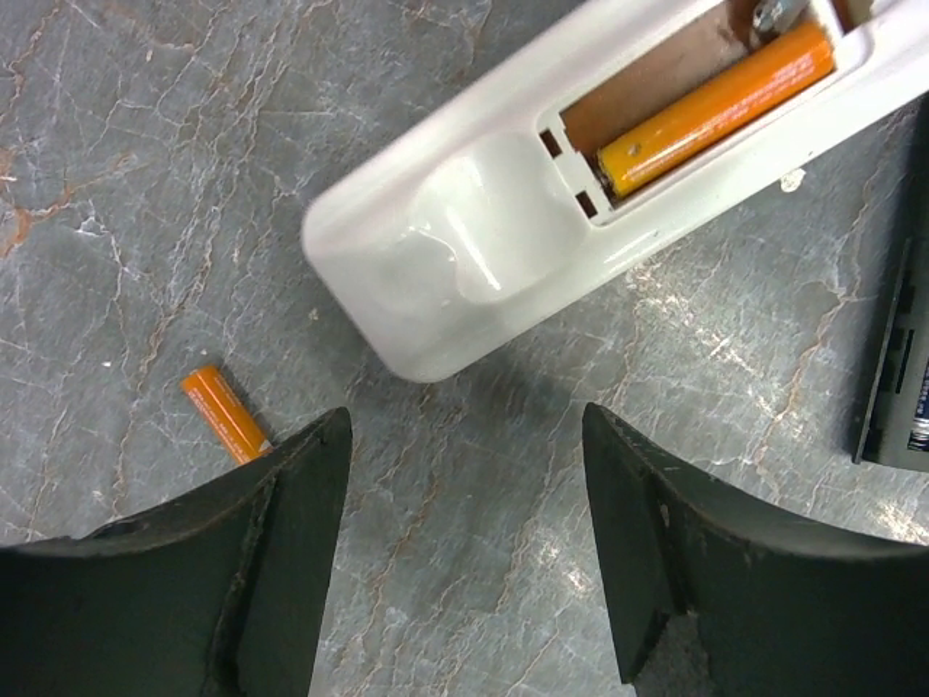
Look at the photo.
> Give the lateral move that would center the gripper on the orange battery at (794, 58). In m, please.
0.071 m right.
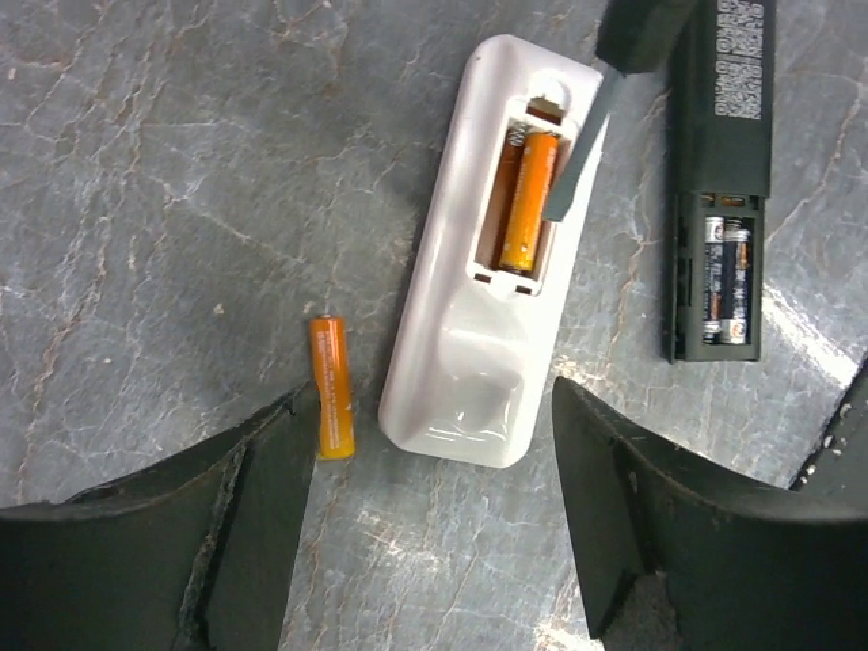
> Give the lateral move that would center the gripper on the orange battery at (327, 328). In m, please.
0.032 m left.
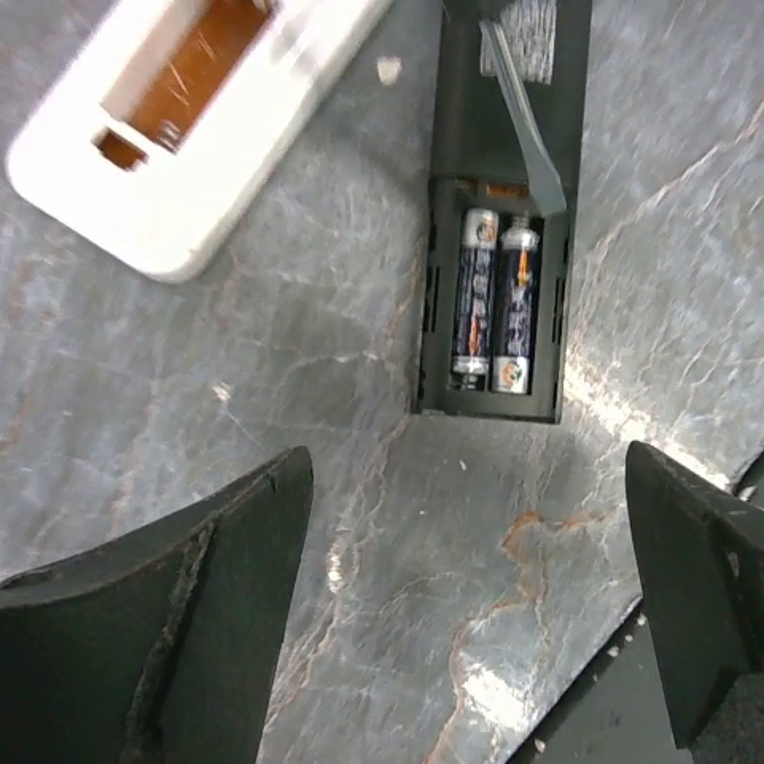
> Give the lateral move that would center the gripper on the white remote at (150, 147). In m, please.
0.072 m left.
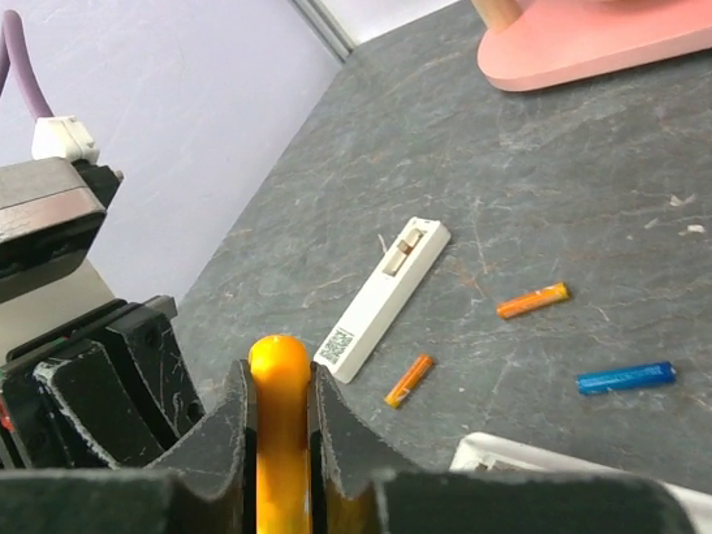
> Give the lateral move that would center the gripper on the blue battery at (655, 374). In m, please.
0.176 m right.
